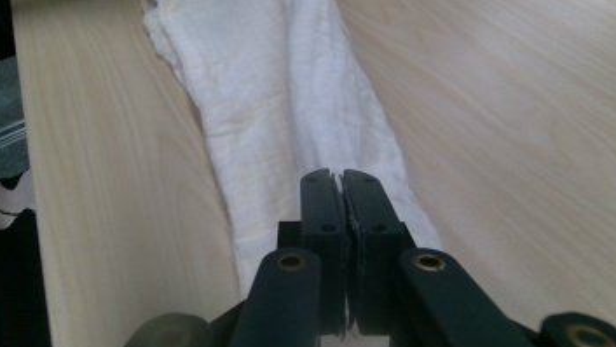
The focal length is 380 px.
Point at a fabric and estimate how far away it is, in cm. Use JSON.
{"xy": [250, 40], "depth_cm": 24.6}
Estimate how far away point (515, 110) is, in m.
0.201
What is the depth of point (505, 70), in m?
0.220
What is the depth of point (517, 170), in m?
0.179
